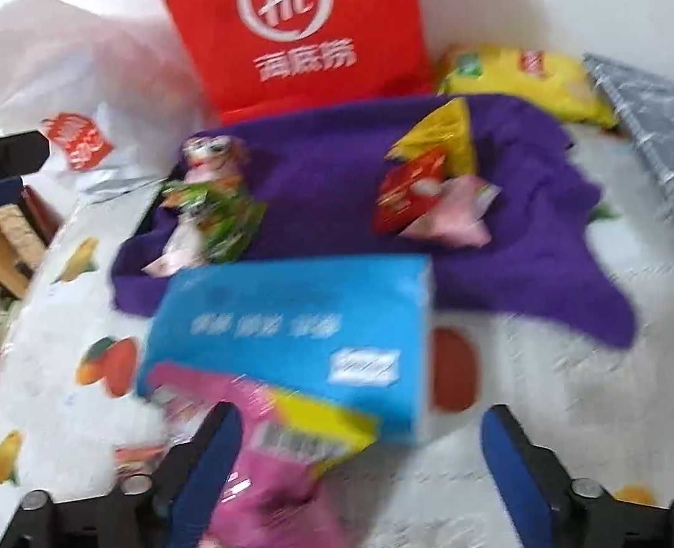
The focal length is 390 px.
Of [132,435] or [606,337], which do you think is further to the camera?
[132,435]

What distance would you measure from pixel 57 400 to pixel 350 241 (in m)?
0.292

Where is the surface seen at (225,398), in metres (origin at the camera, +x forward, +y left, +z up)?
(0.147, 0.046, -0.050)

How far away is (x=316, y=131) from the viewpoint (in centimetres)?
36.5

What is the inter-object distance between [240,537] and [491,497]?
0.396 ft

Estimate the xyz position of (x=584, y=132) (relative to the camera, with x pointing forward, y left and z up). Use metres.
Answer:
(0.301, -0.236, 0.144)

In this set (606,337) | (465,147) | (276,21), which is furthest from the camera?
(276,21)

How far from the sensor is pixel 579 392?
0.174m

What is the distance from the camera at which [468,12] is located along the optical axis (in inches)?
13.69

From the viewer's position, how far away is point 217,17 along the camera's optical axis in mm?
289

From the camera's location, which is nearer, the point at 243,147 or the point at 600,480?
the point at 600,480

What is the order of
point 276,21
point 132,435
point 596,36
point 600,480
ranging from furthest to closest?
1. point 596,36
2. point 276,21
3. point 132,435
4. point 600,480

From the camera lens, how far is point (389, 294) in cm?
17.5

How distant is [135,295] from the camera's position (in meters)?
0.269

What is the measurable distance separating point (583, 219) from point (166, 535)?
279mm

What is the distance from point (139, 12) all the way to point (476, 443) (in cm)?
57.2

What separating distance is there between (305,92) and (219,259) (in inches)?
7.30

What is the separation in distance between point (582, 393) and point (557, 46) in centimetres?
40.7

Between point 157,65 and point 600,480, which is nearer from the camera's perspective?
point 600,480

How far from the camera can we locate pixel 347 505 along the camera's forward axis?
0.564ft

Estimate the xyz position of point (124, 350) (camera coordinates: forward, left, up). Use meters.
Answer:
(0.276, 0.174, -0.058)

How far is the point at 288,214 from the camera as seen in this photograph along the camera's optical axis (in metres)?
0.315

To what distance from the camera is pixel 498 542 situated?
0.140 metres
